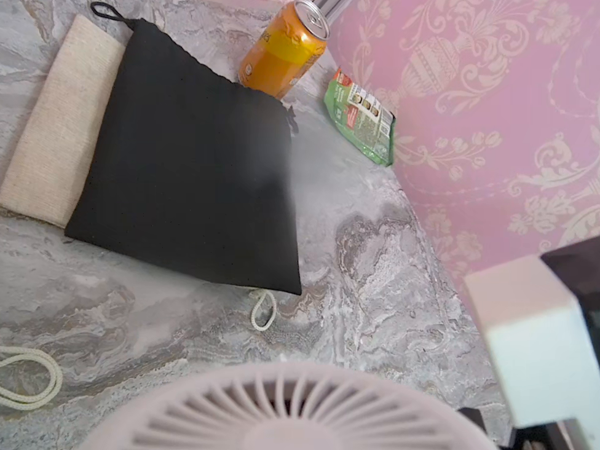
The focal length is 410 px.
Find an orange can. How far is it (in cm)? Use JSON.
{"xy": [291, 45], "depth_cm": 46.3}
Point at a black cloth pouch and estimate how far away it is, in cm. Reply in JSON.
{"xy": [185, 201], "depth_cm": 38.3}
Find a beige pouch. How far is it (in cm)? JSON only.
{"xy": [42, 186], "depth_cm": 31.5}
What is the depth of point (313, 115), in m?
0.61
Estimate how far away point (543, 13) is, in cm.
58.0
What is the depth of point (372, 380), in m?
0.09
